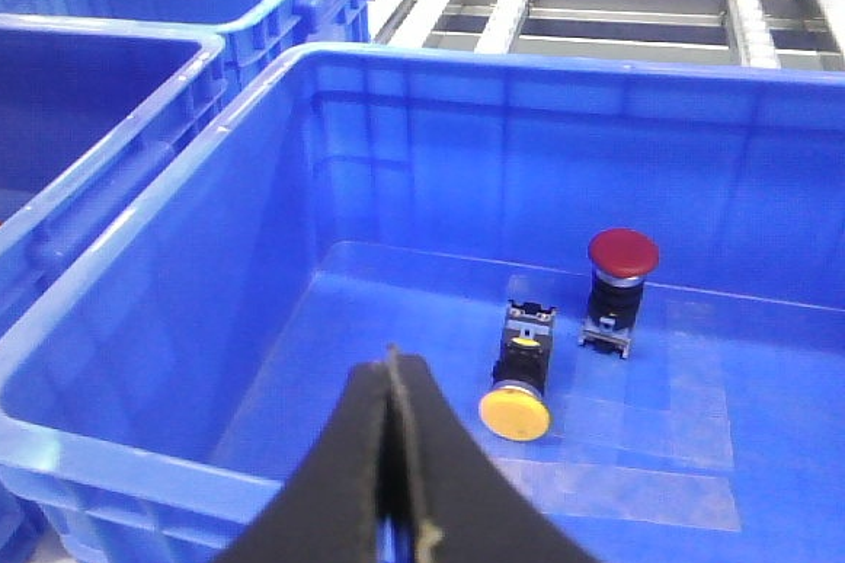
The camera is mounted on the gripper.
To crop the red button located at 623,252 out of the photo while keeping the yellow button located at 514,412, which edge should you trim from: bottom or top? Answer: top
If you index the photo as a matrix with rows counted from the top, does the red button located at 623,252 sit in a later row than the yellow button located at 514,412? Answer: no
